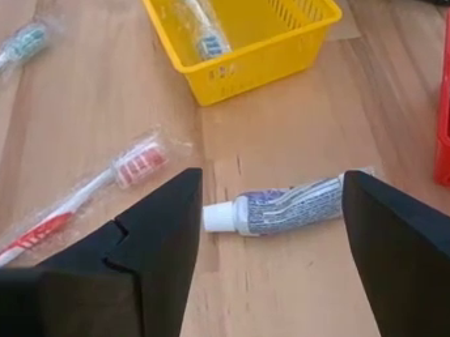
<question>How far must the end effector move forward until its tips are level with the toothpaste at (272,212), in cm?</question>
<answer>In the gripper's forward direction, the gap from the tips to the toothpaste at (272,212) measures 10.8 cm.</answer>
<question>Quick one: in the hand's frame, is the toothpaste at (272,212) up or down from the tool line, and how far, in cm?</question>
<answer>For the arm to point straight at the toothpaste at (272,212), its up/down shift in the end effector's frame is 8.0 cm down.</answer>
